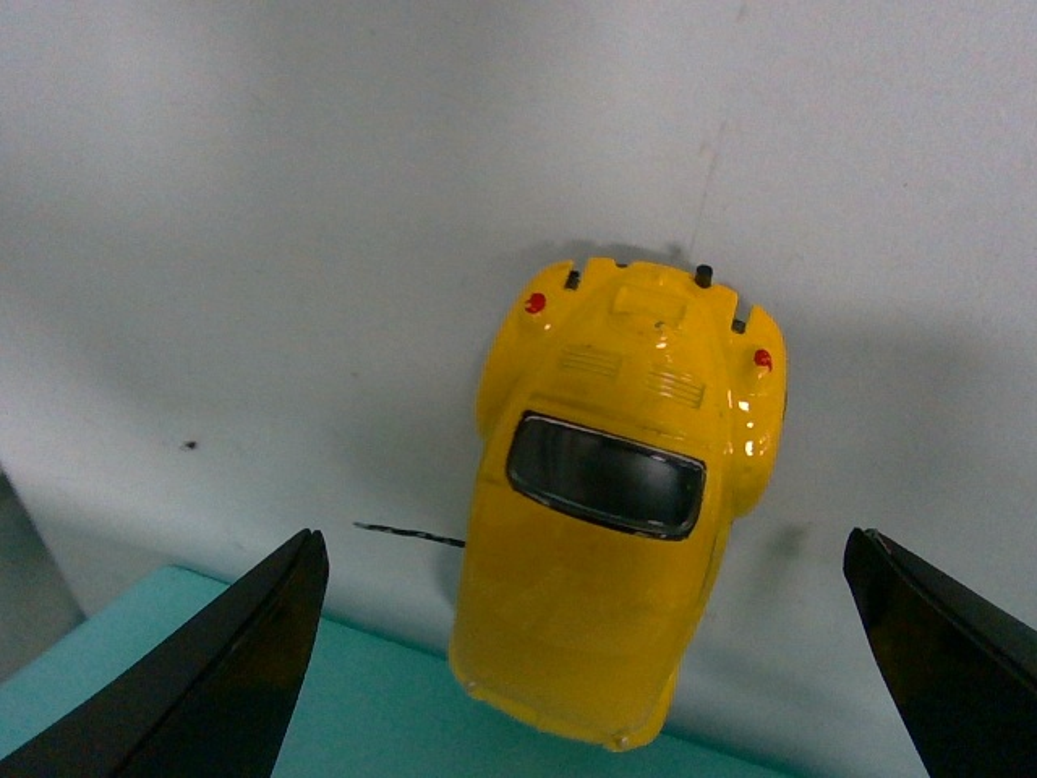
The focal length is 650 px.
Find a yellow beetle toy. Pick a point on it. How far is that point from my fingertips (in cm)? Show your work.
Where the fingertips would meet: pixel (574, 534), depth: about 10.2 cm
Yellow beetle toy: pixel (614, 537), depth: about 8.7 cm
Ahead = object depth - fingertip depth = 8.7 - 10.2 = -1.5 cm
Right of the fingertips: about 0.4 cm
Down from the fingertips: about -0.3 cm
Straight-line distance = sqrt(ahead^2 + right^2 + down^2) = sqrt((-1.5)^2 + 0.4^2 + (-0.3)^2) = 1.6 cm
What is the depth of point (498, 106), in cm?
10.2
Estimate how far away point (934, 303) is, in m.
0.10
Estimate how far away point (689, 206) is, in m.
0.10
